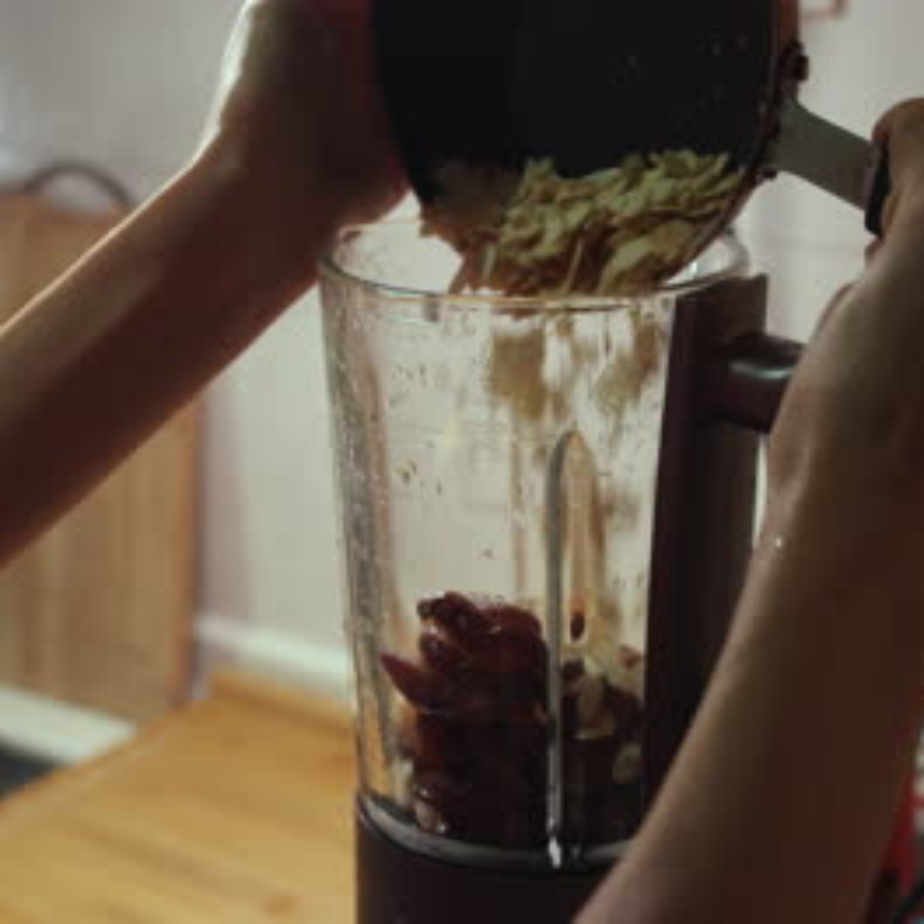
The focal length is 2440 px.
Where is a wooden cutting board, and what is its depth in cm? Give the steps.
Pixel: (96, 551)
Opposite edges: (19, 194), (117, 712)
Apparent size = √((117 - 19)² + (712 - 194)²) = 527 px
Actual size ≈ 35.0 cm
Distance from the camera = focal length · actual size / apparent size = 2440 · 35.0 / 527 = 162.0 cm
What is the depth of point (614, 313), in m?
0.90
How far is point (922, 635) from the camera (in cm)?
74.5
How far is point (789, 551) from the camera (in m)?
0.74
